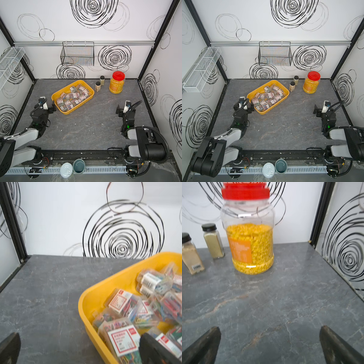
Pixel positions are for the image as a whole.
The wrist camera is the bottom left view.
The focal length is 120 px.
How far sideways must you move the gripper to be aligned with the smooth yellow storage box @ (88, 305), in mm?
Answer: Right: 17 millimetres
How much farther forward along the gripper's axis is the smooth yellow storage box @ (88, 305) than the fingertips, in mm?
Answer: 139 millimetres
